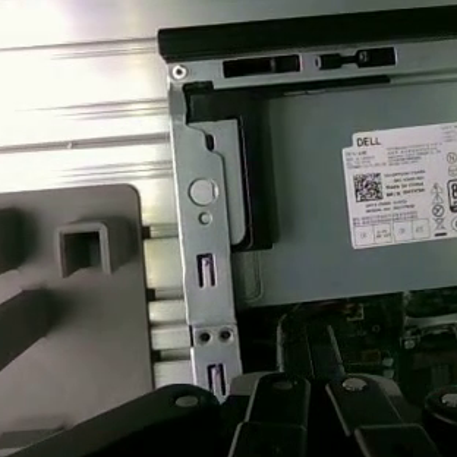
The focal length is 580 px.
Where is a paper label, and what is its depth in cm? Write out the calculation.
Position in the image: (454, 179)
Edge pixels: (443, 125), (455, 236)
Size in the image = √((455 − 443)² + (236 − 125)²) = 112 px
Real size ≈ 4.1 cm
Depth = focal length × real size ÷ size in the image = 580 × 4.1 ÷ 112 = 21.2 cm
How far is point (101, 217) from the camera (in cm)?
36.3
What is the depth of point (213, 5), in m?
0.37
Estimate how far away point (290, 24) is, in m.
0.20
